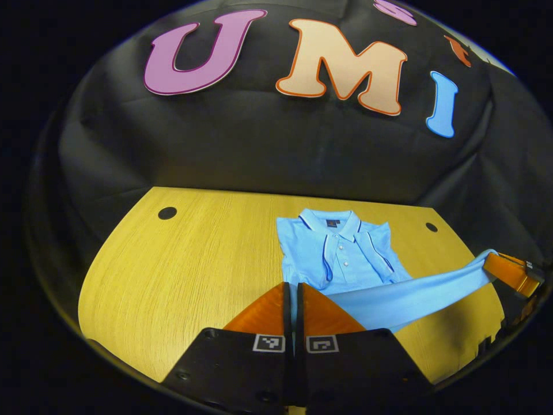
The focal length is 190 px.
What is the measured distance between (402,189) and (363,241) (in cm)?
31.8

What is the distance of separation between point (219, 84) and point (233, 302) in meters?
0.487

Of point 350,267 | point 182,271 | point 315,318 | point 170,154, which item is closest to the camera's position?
point 315,318

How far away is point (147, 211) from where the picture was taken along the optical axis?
0.421 m

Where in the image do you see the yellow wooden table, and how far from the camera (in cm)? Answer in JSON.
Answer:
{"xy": [188, 265], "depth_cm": 30.7}

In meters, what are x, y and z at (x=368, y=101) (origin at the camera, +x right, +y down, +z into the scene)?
(0.215, -0.299, 0.336)

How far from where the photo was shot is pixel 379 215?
49.9 centimetres

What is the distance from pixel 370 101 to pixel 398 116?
0.096 m

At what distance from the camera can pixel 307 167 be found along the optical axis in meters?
0.477

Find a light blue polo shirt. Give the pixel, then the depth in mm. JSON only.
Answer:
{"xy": [343, 253], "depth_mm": 357}

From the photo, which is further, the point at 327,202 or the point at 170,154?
the point at 327,202

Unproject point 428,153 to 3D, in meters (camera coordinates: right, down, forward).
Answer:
(0.480, -0.204, 0.418)

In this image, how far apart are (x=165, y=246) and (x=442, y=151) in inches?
33.71

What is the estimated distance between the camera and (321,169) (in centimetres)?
48.4

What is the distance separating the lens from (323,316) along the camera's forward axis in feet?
0.289

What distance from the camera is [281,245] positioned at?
37.3 centimetres

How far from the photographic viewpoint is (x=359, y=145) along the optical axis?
429 millimetres

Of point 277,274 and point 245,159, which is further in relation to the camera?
point 245,159

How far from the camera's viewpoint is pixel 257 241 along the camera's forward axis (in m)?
0.380
